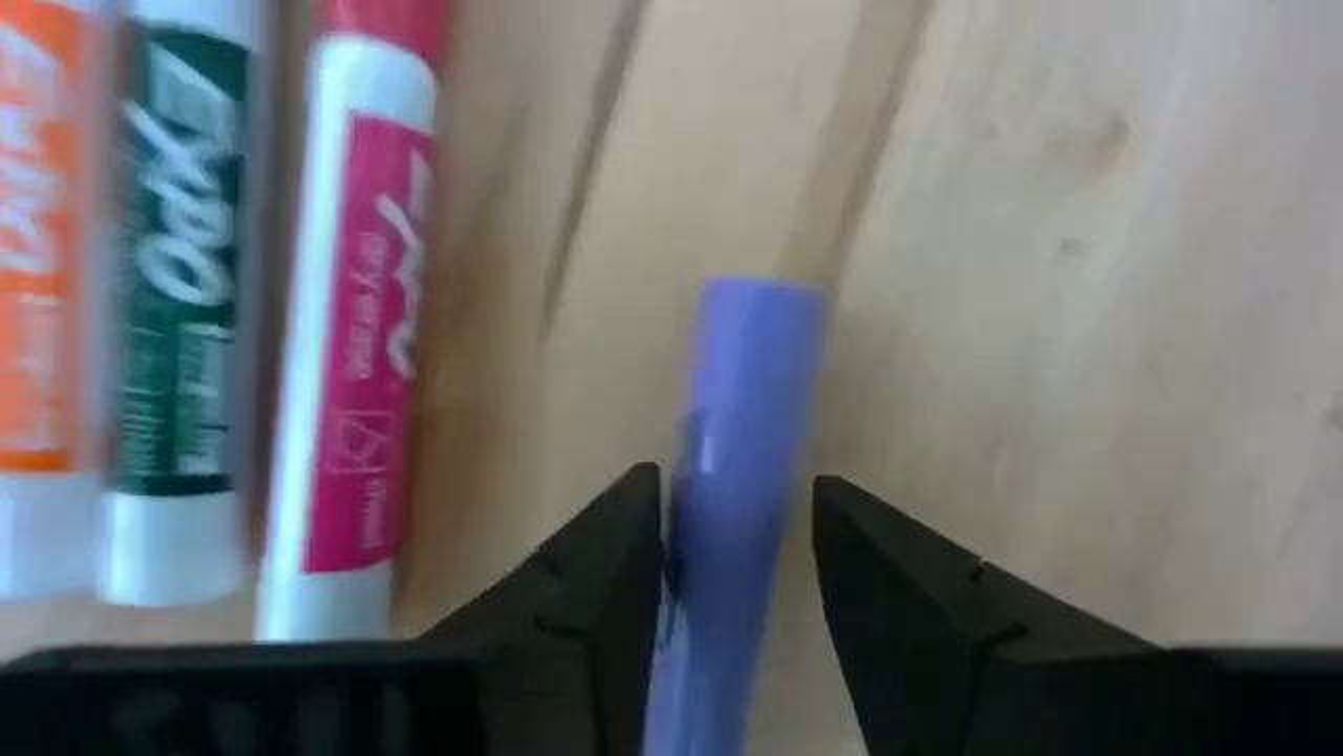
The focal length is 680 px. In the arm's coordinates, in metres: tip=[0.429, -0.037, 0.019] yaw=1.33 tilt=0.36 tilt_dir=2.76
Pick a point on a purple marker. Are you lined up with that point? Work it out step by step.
Purple marker: pixel (745, 400)
Where the gripper would land: (740, 503)
Error right in the picture ≈ -0.001 m
Error up in the picture ≈ 0.016 m
Picture right, in the arm's axes = (cos(yaw), sin(yaw)) = (cos(1.33), sin(1.33)) = (0.238, 0.971)
Picture up, in the arm's axes = (-sin(yaw), cos(yaw)) = (-0.971, 0.238)
Move = error right × picture right + error up × picture up = -0.001 × (0.238, 0.971) + 0.016 × (-0.971, 0.238) = (-0.016, 0.003) m
New position = tip + move = (0.429, -0.037) + (-0.016, 0.003) = (0.413, -0.034) m
Length of the move = √((-0.016)² + 0.003²) = 0.016 m
Lined up (within 0.02 m)? 0.016 < 0.02, so yes
